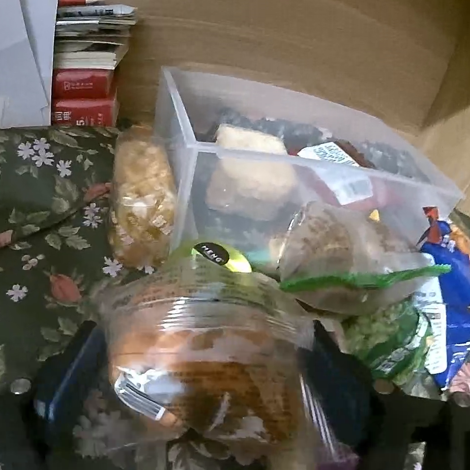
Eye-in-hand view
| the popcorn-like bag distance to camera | 145 mm |
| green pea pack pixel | [390, 341] |
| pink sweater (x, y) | not in frame |
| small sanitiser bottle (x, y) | not visible |
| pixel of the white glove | white glove not visible |
